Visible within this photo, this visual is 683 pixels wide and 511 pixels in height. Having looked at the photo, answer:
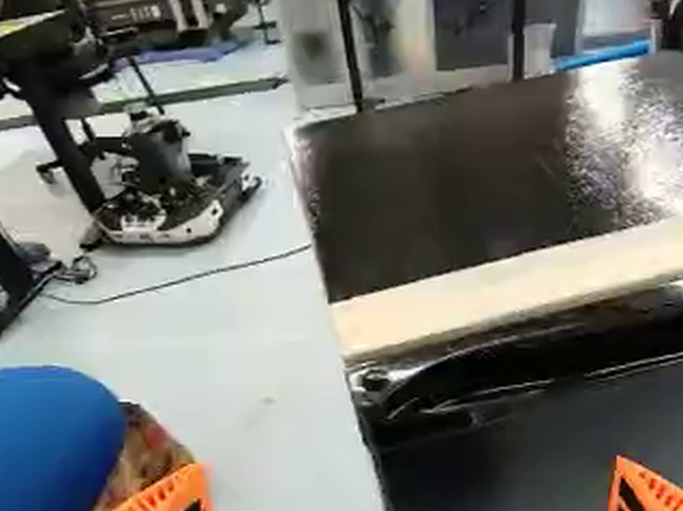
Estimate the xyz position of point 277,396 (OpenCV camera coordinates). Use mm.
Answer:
(-169, 373, 1333)

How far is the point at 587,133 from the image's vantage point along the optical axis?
44.1 centimetres

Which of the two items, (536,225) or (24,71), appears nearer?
(536,225)

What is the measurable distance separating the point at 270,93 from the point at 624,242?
12.928 ft

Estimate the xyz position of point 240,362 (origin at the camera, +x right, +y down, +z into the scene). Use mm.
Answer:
(-288, 311, 1488)

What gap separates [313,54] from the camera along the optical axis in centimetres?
334.8

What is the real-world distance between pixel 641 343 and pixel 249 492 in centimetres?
103.5

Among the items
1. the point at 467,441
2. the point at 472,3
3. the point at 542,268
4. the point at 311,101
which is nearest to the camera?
the point at 467,441

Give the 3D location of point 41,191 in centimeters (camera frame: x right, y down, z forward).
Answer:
(-153.9, -30.0, 298.5)

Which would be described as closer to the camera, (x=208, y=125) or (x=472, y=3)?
(x=472, y=3)

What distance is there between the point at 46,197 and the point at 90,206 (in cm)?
71.3

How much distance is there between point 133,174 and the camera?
231.1cm

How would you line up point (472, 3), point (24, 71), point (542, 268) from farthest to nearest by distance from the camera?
point (472, 3) > point (24, 71) > point (542, 268)

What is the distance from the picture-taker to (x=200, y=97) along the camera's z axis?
432.3cm

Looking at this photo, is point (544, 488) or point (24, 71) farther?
point (24, 71)

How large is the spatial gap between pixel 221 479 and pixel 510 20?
279.1cm

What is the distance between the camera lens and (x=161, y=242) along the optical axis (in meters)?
2.145

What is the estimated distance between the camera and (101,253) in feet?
7.402

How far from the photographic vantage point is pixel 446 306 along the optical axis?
0.275 m

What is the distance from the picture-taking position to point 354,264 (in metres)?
0.331

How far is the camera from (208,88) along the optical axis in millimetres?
4358

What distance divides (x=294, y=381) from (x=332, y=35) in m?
2.474

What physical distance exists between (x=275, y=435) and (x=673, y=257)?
3.594ft
